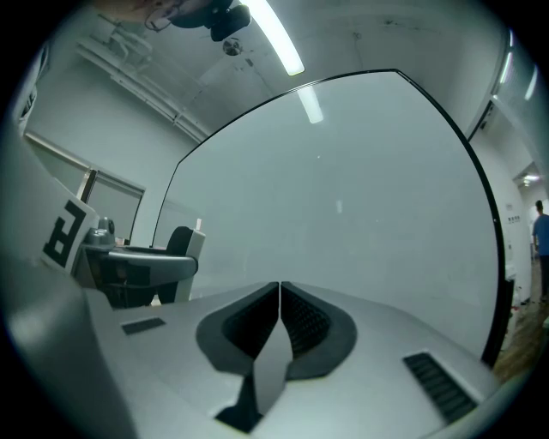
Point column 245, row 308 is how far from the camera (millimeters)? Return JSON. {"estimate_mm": 63}
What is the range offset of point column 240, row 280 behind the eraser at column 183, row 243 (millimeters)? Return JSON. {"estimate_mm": 67}
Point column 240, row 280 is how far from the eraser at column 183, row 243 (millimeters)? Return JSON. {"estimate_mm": 116}
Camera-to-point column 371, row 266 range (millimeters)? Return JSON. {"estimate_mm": 127}
